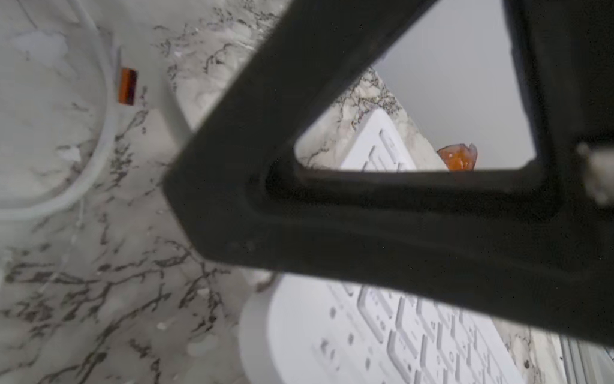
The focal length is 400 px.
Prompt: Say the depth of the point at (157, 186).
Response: about 15.4 cm

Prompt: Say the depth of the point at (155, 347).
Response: about 12.5 cm

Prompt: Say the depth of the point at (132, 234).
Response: about 13.9 cm

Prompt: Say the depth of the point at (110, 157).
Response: about 14.9 cm

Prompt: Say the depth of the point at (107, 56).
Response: about 16.9 cm

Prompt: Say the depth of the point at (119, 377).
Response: about 11.6 cm

